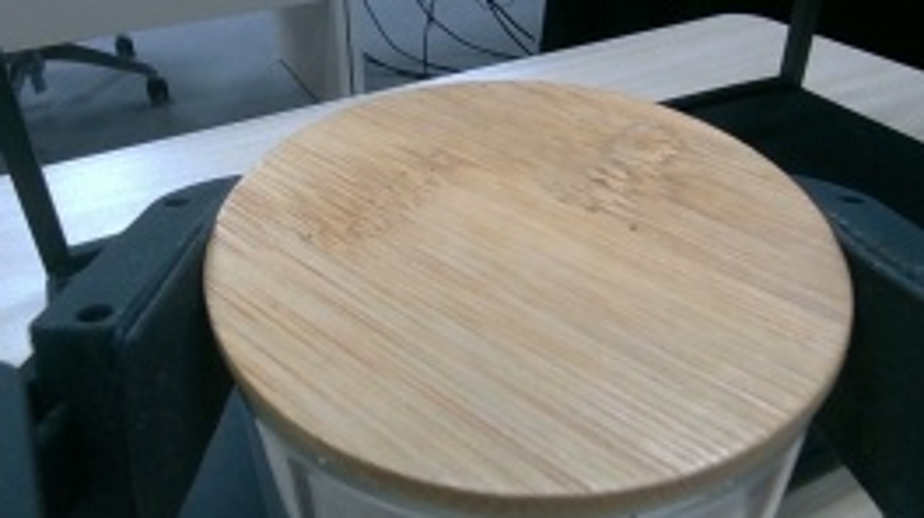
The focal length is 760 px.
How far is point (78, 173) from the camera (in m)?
0.384
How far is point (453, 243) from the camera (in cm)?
7.1
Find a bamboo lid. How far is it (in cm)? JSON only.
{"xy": [530, 285], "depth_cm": 6.7}
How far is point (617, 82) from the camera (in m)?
0.472
